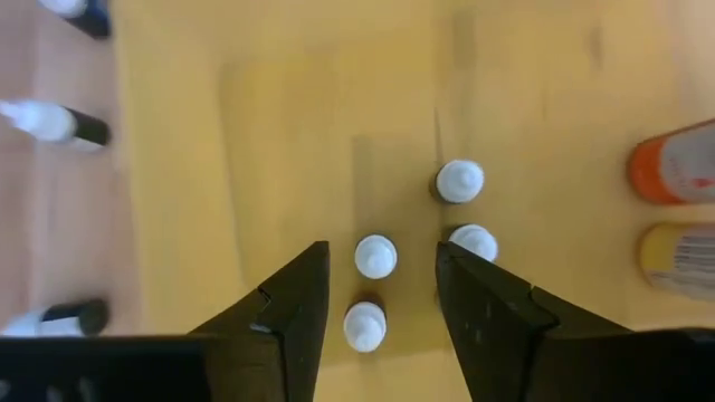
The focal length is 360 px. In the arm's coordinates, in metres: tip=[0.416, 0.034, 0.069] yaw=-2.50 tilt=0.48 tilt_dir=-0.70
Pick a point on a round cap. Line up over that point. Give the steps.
Round cap: at (375, 251)
Spot straight below the gripper: (391, 254)
Gap right in the image ~ -0.006 m
Gap up in the image ~ 0.001 m
Image right, in the arm's axes = (cos(yaw), sin(yaw)) = (cos(-2.50), sin(-2.50)) = (-0.801, -0.598)
Image up, in the arm's axes = (-sin(yaw), cos(yaw)) = (0.598, -0.801)
Move = gap right * image right + gap up * image up = -0.006 * (-0.801, -0.598) + 0.001 * (0.598, -0.801) = (0.005, 0.003) m
New position = tip + move = (0.416, 0.034) + (0.005, 0.003) = (0.421, 0.037) m
Distance to move = sqrt(0.005**2 + 0.003**2) = 0.006 m
Lined up before the move (within 0.02 m)? 0.006 < 0.02, so yes
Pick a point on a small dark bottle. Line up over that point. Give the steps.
Small dark bottle: at (93, 20)
Spot straight below the gripper: (391, 254)
Gap right in the image ~ -0.157 m
Gap up in the image ~ 0.120 m
Image right, in the arm's axes = (cos(yaw), sin(yaw)) = (cos(-2.50), sin(-2.50)) = (-0.801, -0.598)
Image up, in the arm's axes = (-sin(yaw), cos(yaw)) = (0.598, -0.801)
Move = gap right * image right + gap up * image up = -0.157 * (-0.801, -0.598) + 0.120 * (0.598, -0.801) = (0.198, -0.002) m
New position = tip + move = (0.416, 0.034) + (0.198, -0.002) = (0.614, 0.032) m
Distance to move = sqrt(0.198**2 + (-0.002)**2) = 0.198 m
Lined up before the move (within 0.02 m)? 0.198 >= 0.02, so no
